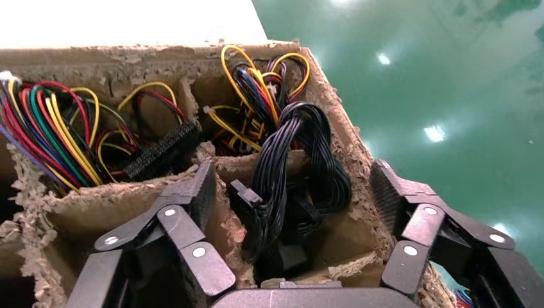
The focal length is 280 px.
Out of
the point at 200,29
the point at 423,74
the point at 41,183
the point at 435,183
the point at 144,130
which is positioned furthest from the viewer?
the point at 423,74

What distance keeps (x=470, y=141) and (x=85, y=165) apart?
2.34 m

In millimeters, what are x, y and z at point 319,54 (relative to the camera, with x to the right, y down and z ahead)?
(303, -680, 1845)

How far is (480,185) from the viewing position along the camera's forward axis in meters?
1.79

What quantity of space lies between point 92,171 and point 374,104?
1.84 metres

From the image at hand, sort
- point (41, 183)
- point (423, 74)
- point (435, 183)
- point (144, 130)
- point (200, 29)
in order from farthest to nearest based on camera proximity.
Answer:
1. point (423, 74)
2. point (435, 183)
3. point (200, 29)
4. point (144, 130)
5. point (41, 183)

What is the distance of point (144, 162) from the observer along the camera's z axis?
0.542ft

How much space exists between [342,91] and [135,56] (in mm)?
1704

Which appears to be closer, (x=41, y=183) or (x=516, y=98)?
(x=41, y=183)

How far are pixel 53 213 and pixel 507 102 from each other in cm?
307.4

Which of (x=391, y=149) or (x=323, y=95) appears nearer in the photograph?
(x=323, y=95)

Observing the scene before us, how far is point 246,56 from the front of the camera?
20.0cm

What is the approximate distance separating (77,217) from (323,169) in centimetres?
14.6

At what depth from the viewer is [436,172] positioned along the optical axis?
5.616 ft

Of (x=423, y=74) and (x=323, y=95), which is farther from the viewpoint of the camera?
(x=423, y=74)

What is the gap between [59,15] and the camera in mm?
471

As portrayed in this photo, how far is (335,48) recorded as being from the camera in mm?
1922

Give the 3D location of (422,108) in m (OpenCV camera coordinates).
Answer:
(1.036, -0.338, 1.943)

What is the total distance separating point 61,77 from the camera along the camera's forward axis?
0.17m

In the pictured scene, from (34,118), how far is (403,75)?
7.374 ft

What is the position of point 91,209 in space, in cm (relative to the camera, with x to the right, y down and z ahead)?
(-10.0, 2.9, 15.1)

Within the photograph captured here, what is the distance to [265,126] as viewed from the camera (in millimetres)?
198

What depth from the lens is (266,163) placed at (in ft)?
0.56
